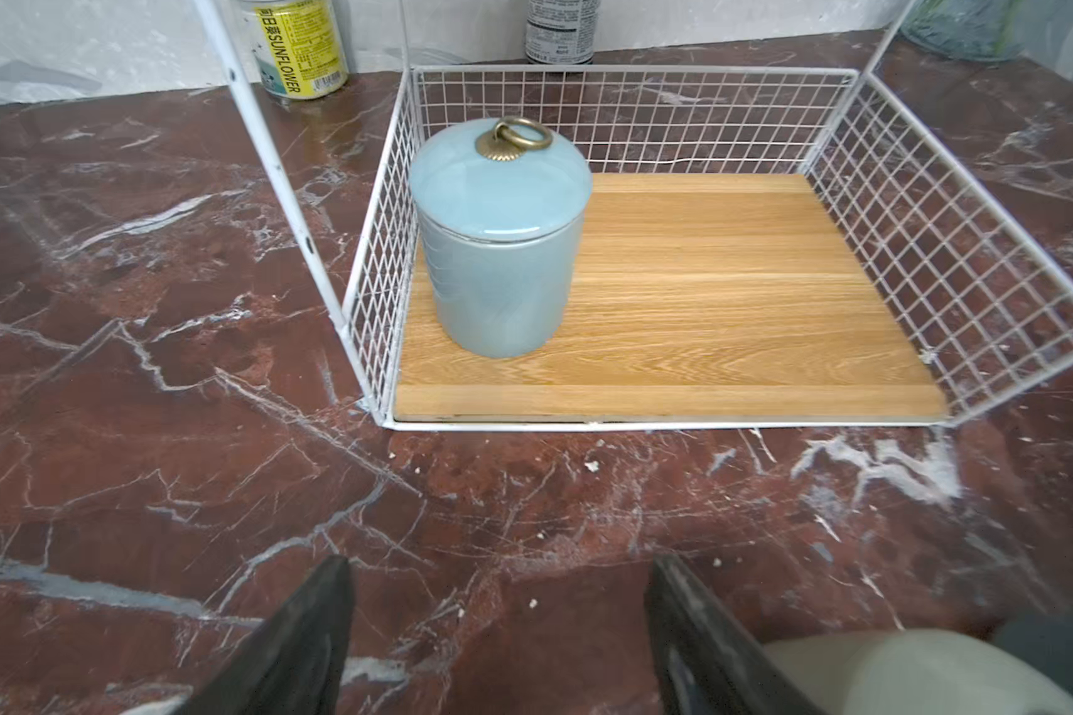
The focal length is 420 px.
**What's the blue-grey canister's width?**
2.8 in

